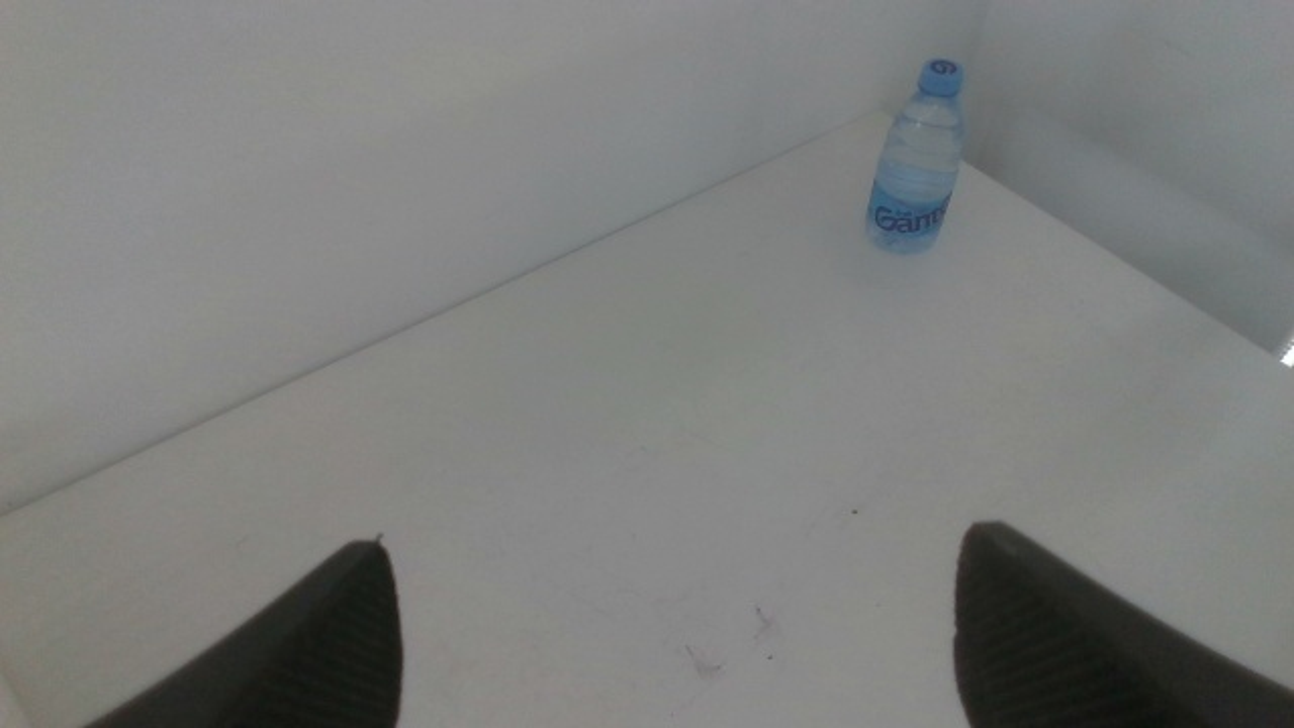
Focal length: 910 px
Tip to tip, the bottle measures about 16 cm.
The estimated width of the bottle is 6 cm.
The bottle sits 73 cm from the camera.
